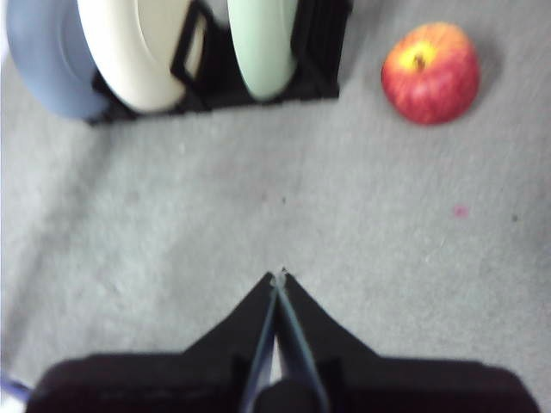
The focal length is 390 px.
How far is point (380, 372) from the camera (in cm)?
5.6
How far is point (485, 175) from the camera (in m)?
0.31
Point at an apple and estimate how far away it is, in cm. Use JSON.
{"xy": [430, 73], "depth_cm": 28.5}
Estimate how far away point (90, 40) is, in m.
0.34
